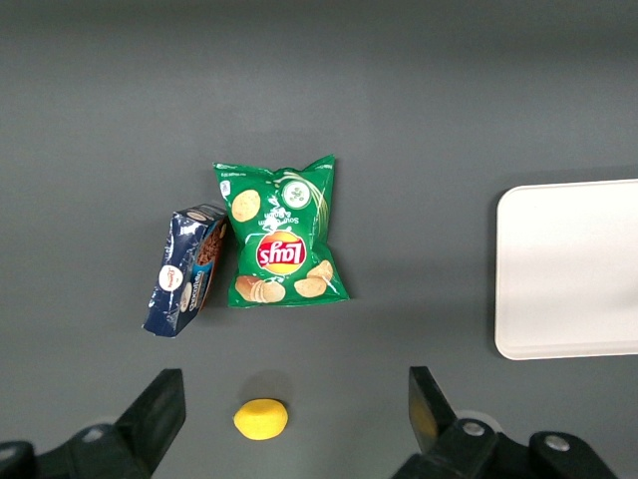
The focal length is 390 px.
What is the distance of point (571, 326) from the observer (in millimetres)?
568

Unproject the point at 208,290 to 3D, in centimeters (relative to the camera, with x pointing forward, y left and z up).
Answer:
(55.9, 16.3, -6.7)

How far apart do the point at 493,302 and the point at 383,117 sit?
1.019 ft

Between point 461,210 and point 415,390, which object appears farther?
point 461,210

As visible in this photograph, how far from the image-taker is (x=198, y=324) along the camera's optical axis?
0.577 meters

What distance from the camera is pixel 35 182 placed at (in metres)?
0.530

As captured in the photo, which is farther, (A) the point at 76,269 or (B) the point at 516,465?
(A) the point at 76,269

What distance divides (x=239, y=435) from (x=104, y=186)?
1.390 feet

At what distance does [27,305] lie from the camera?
0.563 meters

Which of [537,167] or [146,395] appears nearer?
[146,395]

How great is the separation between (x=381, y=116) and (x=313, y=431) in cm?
48.1

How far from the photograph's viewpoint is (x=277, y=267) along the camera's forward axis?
501 millimetres

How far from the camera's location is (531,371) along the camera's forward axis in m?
0.584

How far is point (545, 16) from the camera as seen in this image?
49.5 cm

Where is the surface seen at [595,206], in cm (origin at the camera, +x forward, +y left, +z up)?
(53.4, -38.1, 5.4)

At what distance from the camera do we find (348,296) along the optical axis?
54.4 cm

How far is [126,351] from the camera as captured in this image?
0.579 metres

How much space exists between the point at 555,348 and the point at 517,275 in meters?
0.132

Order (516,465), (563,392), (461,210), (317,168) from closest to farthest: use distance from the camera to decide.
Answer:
1. (516,465)
2. (317,168)
3. (461,210)
4. (563,392)

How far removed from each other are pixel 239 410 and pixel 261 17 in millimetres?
550

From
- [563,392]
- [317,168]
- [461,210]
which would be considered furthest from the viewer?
[563,392]

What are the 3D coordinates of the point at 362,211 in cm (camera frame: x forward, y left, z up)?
(53.9, -5.6, 4.7)

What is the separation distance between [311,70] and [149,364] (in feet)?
1.601
